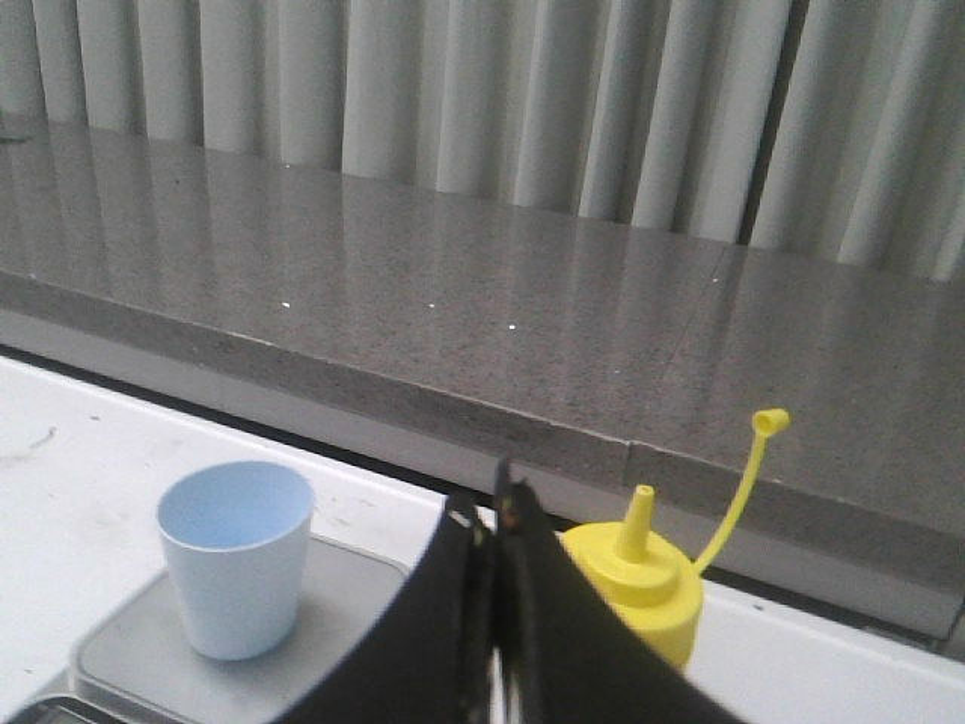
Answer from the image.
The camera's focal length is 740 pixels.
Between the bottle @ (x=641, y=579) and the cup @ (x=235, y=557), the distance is 18.3 cm.
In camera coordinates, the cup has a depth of 34.0 cm.
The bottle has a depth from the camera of 27.5 cm.
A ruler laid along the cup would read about 9.9 cm.
